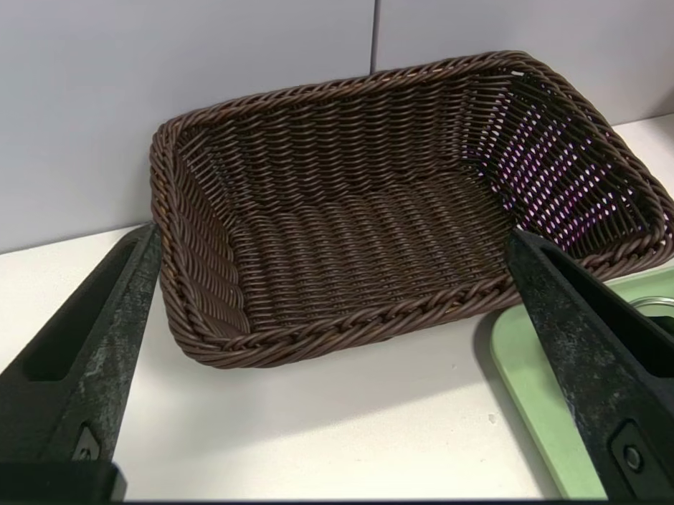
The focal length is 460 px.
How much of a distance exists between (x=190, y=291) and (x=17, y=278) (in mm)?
228

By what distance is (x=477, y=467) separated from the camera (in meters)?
0.289

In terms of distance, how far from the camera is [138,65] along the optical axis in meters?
0.294

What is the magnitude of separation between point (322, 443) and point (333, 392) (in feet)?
0.113

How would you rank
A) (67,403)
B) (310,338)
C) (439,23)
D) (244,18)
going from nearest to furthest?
1. (67,403)
2. (310,338)
3. (244,18)
4. (439,23)

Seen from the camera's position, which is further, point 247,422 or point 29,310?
point 29,310

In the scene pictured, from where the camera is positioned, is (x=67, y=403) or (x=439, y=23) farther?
(x=439, y=23)

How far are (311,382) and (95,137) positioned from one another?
237 mm

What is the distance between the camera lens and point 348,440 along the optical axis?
0.974ft

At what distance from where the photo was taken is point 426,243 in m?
0.375

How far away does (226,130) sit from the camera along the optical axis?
13.18 inches

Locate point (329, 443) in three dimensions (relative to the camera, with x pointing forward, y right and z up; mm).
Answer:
(295, -5, -123)

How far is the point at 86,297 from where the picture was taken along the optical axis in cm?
8.5

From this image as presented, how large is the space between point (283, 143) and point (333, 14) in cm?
9.7

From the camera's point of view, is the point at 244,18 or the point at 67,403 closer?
the point at 67,403

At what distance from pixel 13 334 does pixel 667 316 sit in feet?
1.512

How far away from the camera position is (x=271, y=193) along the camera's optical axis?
1.260ft

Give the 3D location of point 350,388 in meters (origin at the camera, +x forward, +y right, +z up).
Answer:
(0.317, 0.009, -0.093)

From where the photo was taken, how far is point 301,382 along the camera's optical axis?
12.56 inches

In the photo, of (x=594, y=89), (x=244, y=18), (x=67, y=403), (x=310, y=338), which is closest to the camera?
(x=67, y=403)

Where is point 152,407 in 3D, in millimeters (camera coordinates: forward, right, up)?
(307, -127, -107)

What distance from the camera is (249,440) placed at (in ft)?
0.969

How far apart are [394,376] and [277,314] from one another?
0.303ft
